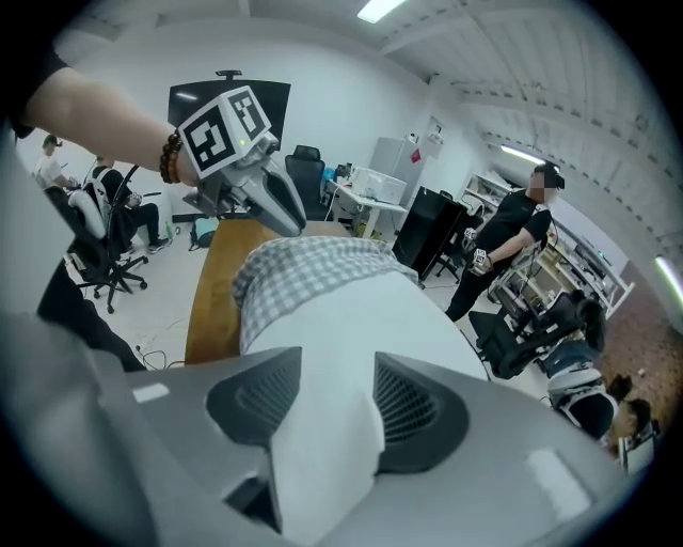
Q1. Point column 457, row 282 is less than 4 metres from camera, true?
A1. Yes.

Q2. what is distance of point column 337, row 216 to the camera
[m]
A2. 2.34

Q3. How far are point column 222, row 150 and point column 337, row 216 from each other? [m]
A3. 2.32

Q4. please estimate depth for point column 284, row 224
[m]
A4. 0.20

